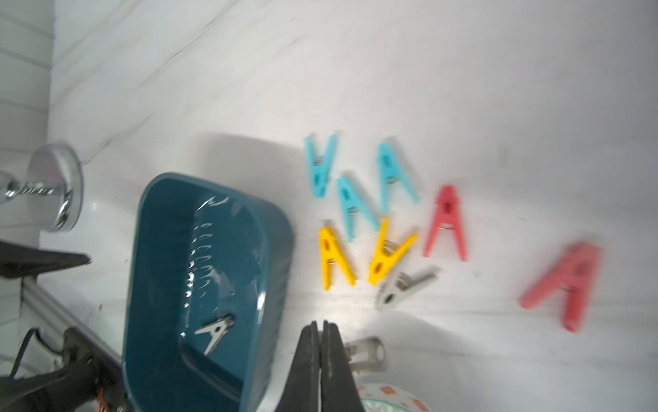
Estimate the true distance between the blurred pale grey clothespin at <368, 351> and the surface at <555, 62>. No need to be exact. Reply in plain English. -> Around 10 in, point to point.
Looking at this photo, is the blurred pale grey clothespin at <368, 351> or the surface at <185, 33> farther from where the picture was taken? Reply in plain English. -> The surface at <185, 33> is farther.
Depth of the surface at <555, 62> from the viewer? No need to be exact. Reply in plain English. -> Around 6 in.
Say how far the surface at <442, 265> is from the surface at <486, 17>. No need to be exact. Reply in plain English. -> That's roughly 7 in.
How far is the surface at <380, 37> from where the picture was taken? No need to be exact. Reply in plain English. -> I'd estimate 8 in.
